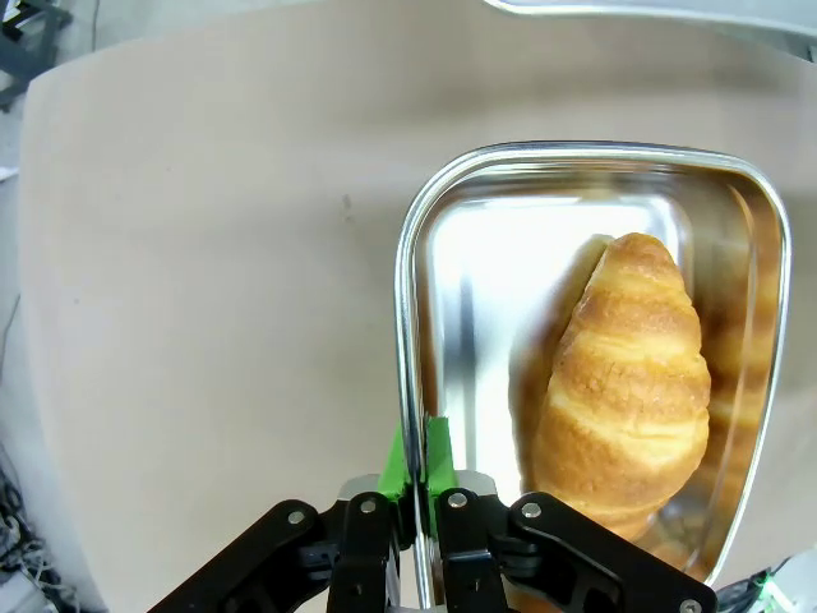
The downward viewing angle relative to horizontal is 84°.
